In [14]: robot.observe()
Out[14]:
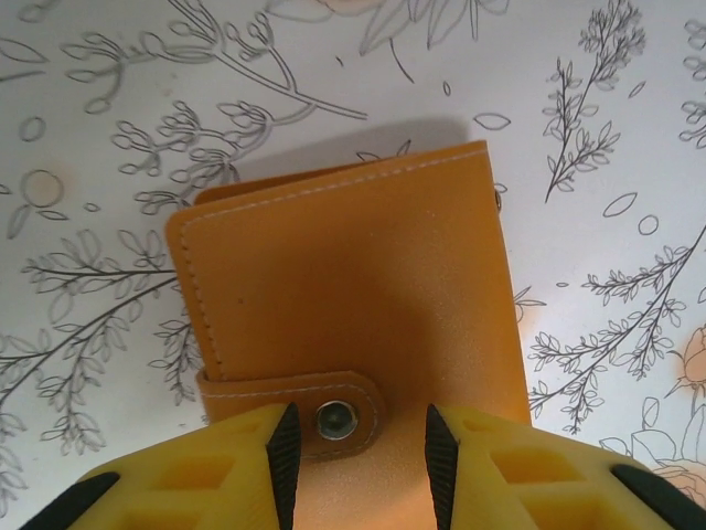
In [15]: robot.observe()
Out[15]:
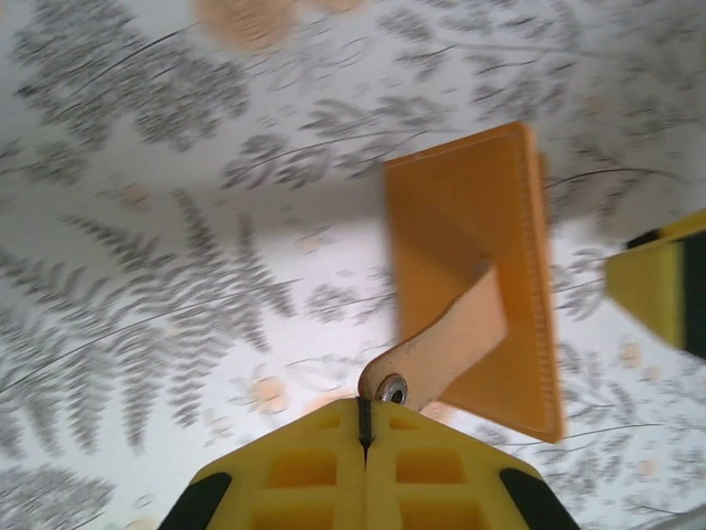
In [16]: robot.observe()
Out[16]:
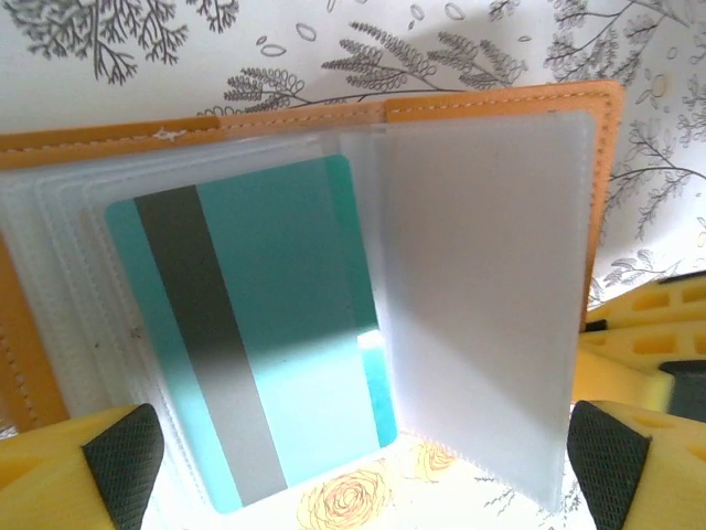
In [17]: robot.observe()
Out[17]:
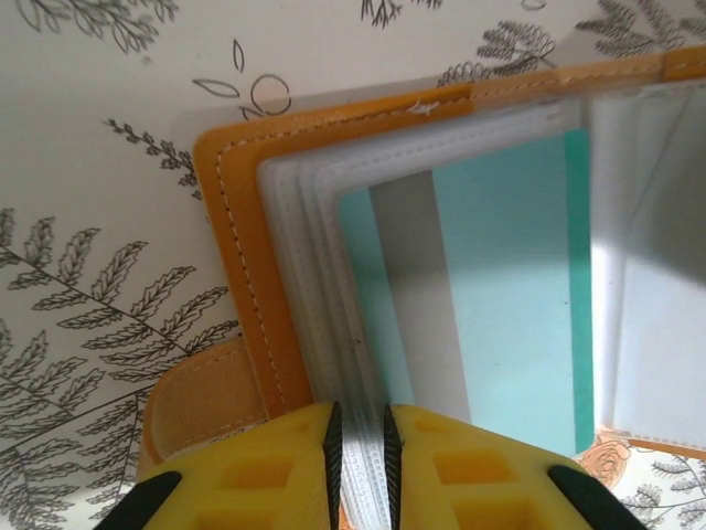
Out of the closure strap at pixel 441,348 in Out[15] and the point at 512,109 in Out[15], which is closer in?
closure strap at pixel 441,348 in Out[15]
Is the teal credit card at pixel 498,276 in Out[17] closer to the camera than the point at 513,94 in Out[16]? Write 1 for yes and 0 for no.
1
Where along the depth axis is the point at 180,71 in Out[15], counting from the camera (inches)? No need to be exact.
7
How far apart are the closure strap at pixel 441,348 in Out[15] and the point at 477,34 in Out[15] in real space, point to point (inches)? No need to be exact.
6
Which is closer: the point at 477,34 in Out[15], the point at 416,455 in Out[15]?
point at 416,455 in Out[15]
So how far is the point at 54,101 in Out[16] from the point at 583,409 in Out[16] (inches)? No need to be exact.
5
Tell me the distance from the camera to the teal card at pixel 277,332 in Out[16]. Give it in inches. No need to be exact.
4
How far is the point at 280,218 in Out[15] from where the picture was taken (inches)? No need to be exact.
7
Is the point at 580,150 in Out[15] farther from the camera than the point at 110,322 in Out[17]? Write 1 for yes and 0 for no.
1
